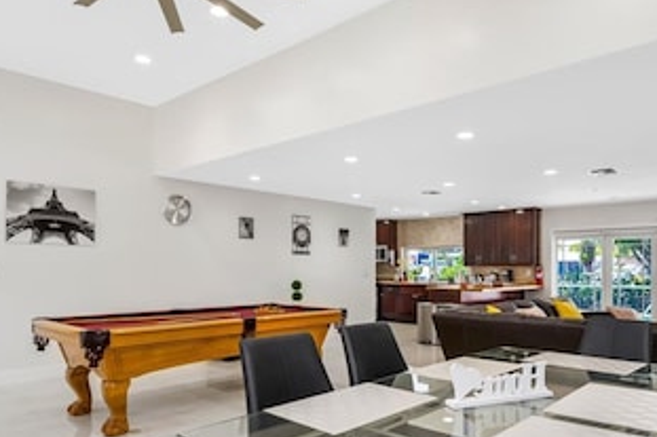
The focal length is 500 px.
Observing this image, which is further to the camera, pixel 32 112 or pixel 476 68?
pixel 32 112

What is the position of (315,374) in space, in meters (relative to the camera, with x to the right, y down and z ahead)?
(-0.04, 0.74, 2.30)

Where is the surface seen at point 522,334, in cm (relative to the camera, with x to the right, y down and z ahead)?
(185, 110, 439)

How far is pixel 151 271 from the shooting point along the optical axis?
6.58 m

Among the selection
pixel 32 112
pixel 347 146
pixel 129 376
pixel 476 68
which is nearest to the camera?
pixel 476 68

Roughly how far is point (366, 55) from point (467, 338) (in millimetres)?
2890

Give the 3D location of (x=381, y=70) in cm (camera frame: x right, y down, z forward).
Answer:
(43, -106, 379)

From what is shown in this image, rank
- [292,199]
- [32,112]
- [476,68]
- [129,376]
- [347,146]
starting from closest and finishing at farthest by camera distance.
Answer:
[476,68] → [129,376] → [347,146] → [32,112] → [292,199]

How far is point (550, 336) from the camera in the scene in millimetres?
4125

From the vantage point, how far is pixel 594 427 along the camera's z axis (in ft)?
5.08

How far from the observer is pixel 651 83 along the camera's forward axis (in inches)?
116

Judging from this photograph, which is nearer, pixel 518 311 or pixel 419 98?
pixel 419 98

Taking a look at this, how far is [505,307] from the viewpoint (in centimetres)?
630

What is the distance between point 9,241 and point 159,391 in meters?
2.19

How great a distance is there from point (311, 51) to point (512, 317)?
3012 millimetres

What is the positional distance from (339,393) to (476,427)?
0.68 meters

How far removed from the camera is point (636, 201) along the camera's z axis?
782 cm

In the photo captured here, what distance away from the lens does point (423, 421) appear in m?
1.73

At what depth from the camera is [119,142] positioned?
6493 mm

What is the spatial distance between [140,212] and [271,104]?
2.67 m

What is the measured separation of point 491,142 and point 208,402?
11.6ft

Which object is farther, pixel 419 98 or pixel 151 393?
pixel 151 393

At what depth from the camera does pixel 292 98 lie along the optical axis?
4.60 m
